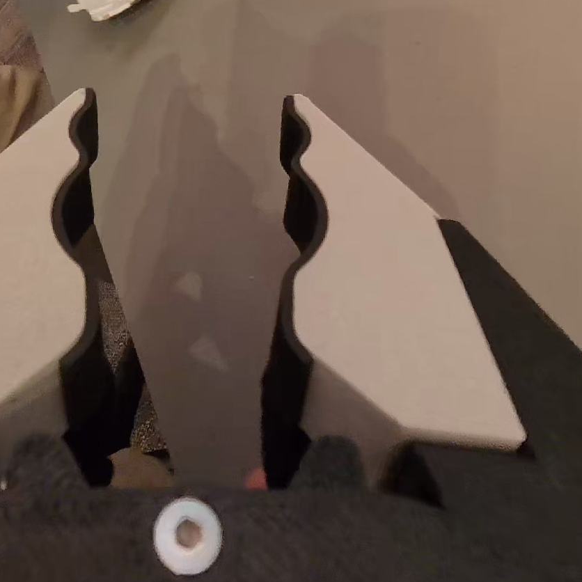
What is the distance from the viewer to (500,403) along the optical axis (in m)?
0.08

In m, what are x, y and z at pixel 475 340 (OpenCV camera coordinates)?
(0.023, 0.004, 0.081)

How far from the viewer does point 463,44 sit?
0.15 m

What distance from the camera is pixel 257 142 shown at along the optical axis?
0.18 metres

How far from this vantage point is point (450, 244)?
0.09m

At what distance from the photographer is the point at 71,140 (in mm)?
100

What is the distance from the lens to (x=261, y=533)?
0.188 feet

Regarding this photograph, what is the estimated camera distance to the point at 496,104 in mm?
145

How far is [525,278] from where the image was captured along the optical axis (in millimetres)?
136

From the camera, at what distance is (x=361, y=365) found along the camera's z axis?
0.08 meters
